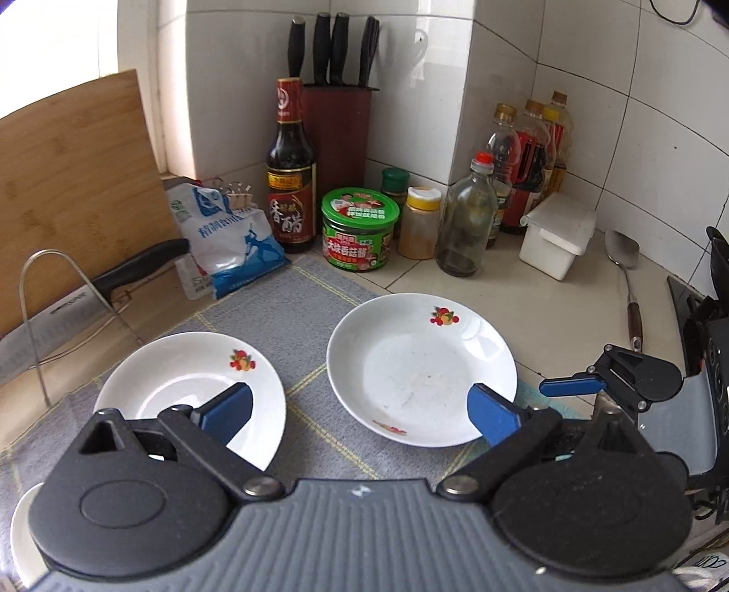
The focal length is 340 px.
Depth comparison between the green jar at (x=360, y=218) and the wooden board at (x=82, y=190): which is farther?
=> The green jar.
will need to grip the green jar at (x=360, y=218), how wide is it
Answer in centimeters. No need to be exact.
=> It's about 9 cm across.
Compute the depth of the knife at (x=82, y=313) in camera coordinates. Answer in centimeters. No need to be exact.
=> It's about 27 cm away.
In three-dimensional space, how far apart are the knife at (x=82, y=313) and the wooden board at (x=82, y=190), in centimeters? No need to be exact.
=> Straight line: 13 cm.
